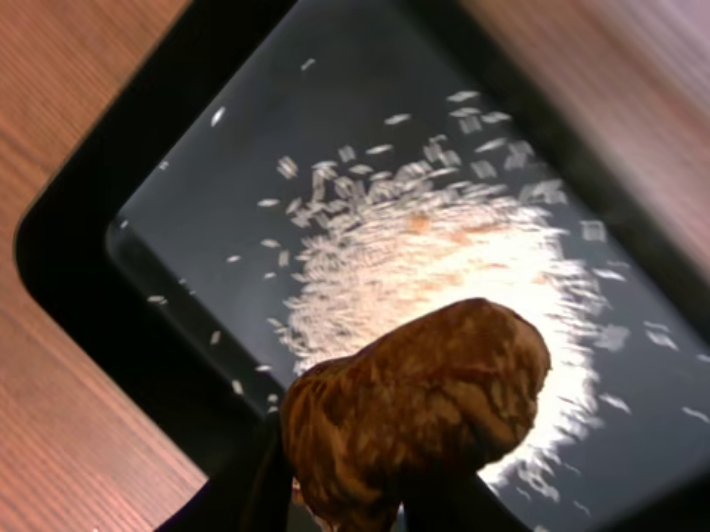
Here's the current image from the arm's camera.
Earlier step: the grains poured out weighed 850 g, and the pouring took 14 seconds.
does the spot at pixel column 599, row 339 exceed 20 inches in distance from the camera no
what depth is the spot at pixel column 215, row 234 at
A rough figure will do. 8 inches
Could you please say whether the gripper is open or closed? It appears to be closed around the lumpy brown object.
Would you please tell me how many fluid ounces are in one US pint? There are 16 US fluid ounces in one US pint.
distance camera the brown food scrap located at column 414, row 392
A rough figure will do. 3 inches
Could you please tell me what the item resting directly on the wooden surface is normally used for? It is a tray, normally used for holding or carrying things.
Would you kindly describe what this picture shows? A lumpy, glossy brown object is held by a dark gripper above a black tray with a pile of white, rice-like grains, on a wooden surface.
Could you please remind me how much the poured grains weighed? 850 g
